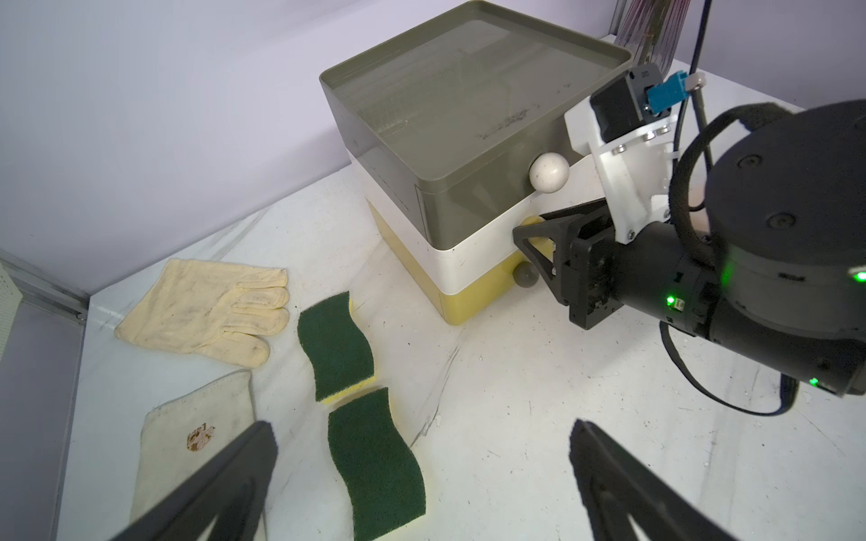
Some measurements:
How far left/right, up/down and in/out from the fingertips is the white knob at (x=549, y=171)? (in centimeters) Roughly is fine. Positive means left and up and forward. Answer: -10, +4, +18
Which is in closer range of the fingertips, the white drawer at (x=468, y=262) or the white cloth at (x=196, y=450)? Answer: white drawer
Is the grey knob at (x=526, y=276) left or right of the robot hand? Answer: right
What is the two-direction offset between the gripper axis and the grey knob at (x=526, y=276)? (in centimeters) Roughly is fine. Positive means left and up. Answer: -11, -8
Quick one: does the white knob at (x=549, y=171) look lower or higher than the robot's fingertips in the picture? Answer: higher
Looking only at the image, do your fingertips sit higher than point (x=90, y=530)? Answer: yes
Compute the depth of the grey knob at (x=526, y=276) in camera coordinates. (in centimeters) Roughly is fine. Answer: 35
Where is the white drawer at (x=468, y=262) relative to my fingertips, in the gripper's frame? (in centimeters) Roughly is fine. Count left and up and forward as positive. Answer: -4, -4, +19
